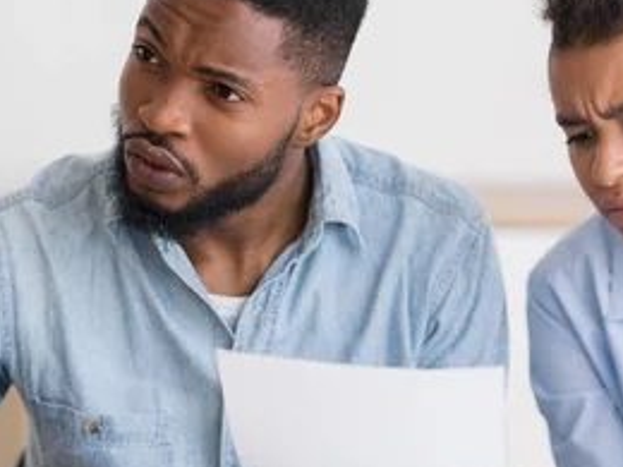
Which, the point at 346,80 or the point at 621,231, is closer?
the point at 621,231

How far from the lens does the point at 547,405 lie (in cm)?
209

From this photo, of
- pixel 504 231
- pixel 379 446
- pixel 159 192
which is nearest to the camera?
pixel 379 446

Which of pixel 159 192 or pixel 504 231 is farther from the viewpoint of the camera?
pixel 504 231

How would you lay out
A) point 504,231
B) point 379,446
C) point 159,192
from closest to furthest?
1. point 379,446
2. point 159,192
3. point 504,231

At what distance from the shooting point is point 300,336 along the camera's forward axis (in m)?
2.06

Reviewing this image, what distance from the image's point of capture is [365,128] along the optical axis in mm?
3310

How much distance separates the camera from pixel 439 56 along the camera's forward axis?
3304 millimetres

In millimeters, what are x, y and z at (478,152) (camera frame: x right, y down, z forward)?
(327, -160, 3306)

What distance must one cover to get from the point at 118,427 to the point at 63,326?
137 mm

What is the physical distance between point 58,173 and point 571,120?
2.10ft

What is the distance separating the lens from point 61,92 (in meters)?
3.33

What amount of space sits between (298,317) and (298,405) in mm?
516

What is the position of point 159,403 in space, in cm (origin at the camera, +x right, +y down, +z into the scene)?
(-18, 20, 197)

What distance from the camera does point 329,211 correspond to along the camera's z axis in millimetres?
2070

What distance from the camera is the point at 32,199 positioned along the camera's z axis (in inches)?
81.1

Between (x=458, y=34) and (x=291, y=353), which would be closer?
(x=291, y=353)

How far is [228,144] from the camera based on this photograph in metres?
1.98

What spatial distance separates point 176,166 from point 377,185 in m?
0.32

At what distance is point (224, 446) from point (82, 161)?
0.43m

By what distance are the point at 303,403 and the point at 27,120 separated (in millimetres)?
1918

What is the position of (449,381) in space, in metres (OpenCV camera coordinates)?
(0.12, 0.13, 1.47)

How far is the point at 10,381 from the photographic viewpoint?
2047 mm
